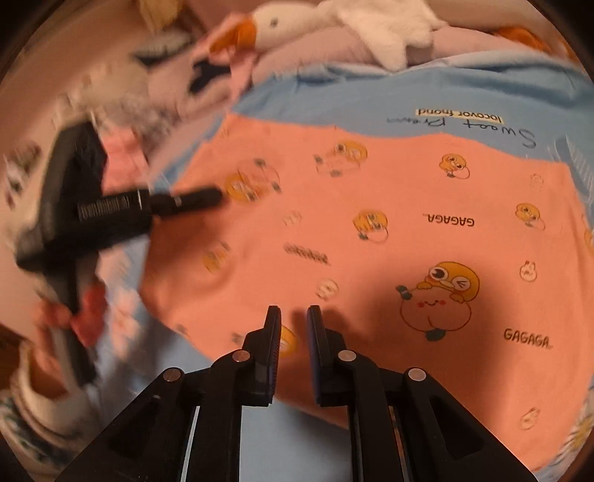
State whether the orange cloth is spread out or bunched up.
Spread out
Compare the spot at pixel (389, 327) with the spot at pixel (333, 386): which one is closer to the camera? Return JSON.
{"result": "spot at pixel (333, 386)"}
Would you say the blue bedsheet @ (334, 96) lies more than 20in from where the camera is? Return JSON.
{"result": false}
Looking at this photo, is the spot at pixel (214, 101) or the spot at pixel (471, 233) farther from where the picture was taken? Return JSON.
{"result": "spot at pixel (214, 101)"}
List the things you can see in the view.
An orange cloth with duck prints, blue bedding, a white plush toy with an orange bill, pink fabric, a hand holding a black device, and black gripper jaws.
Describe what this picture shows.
An orange cloth printed with cartoon ducks lies spread on blue bedding in front of a black gripper, while a hand holds another black device at the left and a white plush toy with an orange bill rests behind.
